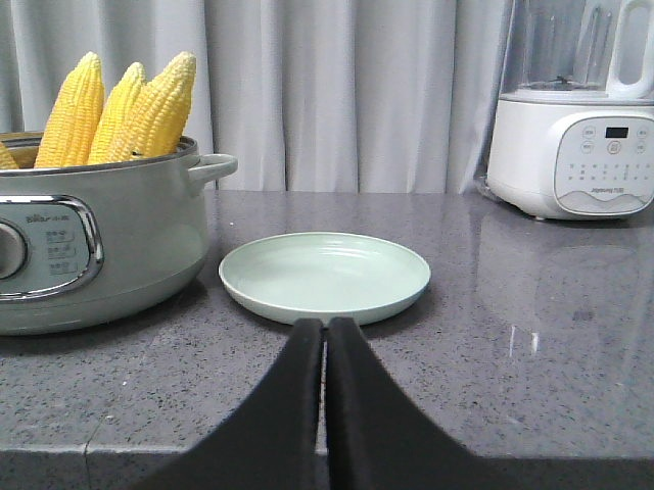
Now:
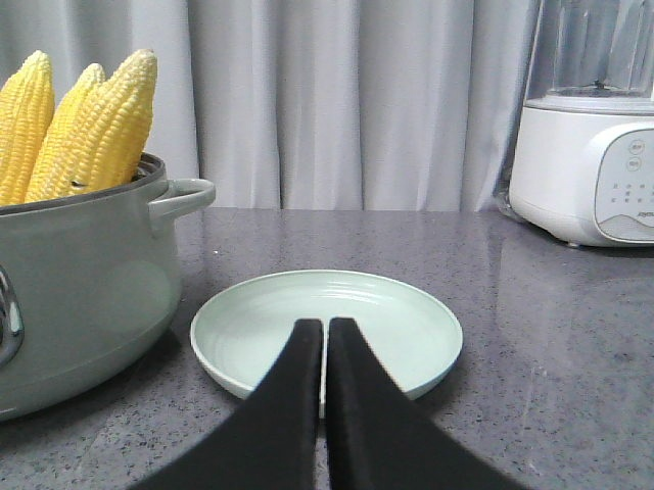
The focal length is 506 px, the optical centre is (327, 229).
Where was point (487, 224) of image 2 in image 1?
[469, 203]
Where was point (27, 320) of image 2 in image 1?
[106, 249]
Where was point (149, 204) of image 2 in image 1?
[188, 170]
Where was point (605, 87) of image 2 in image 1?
[568, 81]
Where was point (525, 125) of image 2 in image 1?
[499, 115]
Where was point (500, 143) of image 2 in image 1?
[480, 133]
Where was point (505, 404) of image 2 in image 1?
[461, 324]
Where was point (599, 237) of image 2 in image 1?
[559, 210]
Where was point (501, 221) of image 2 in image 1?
[480, 201]
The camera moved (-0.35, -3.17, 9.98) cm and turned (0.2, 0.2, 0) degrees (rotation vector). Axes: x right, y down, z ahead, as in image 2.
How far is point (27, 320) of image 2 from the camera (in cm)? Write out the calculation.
Match in image 1: (106, 249)
Lens distortion: small
With the camera's turn undone = (106, 249) rotated by (-0.2, -0.2, 0) degrees = (104, 251)
Shift in x = 104 - 27 = 77 px
Pixels from centre = 104 - 327 = -223 px
Depth = (focal length * move right - pixels from centre * move ahead) / shift = (506 * (-0.35) - (-223) * 9.98) / 77 = (-177.1 - (-2225.54)) / 77 = 2048.44 / 77 = 26.6 cm
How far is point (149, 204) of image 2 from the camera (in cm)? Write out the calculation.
Match in image 1: (188, 170)
Lens distortion: small
With the camera's turn undone = (188, 170) rotated by (-0.2, -0.2, 0) degrees = (186, 172)
Shift in x = 186 - 149 = 37 px
Pixels from centre = 186 - 327 = -141 px
Depth = (focal length * move right - pixels from centre * move ahead) / shift = (506 * (-0.35) - (-141) * 9.98) / 37 = (-177.1 - (-1407.18)) / 37 = 1230.08 / 37 = 33.2 cm
